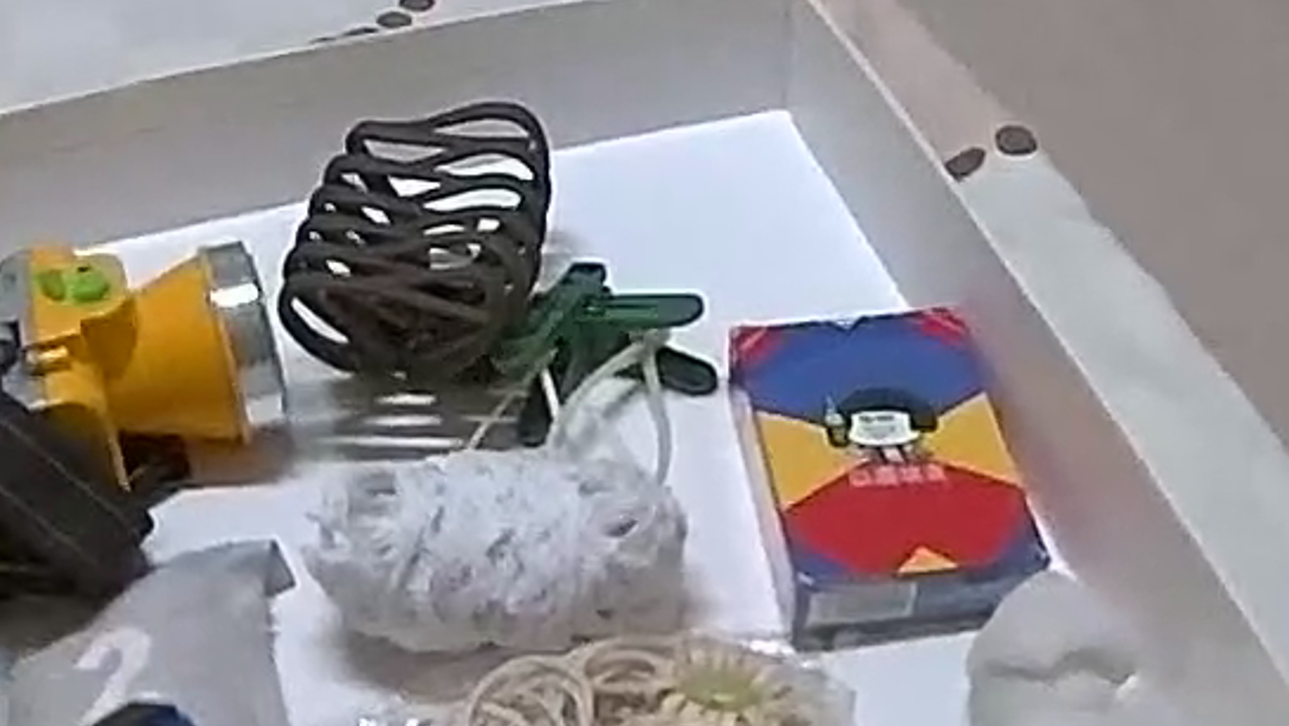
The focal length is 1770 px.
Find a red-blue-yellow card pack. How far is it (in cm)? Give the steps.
Position in the image: (890, 502)
Edges: (770, 498), (1007, 440)
Apparent size = sqrt((1007 - 770)^2 + (498 - 440)^2) = 244 px
True size: about 5.9 cm
Depth = focal length * true size / apparent size = 1770 * 5.9 / 244 = 42.8 cm
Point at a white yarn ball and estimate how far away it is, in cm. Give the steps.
Position in the image: (500, 549)
Edges: (339, 619), (669, 484)
Apparent size = sqrt((669 - 339)^2 + (619 - 484)^2) = 357 px
True size: about 7.9 cm
Depth = focal length * true size / apparent size = 1770 * 7.9 / 357 = 39.2 cm
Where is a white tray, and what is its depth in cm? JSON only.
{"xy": [1115, 277], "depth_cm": 46.5}
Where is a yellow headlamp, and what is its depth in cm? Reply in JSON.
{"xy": [133, 360], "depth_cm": 40.7}
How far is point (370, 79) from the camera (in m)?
0.510
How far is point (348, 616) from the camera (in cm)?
37.6
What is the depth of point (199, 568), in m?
0.386
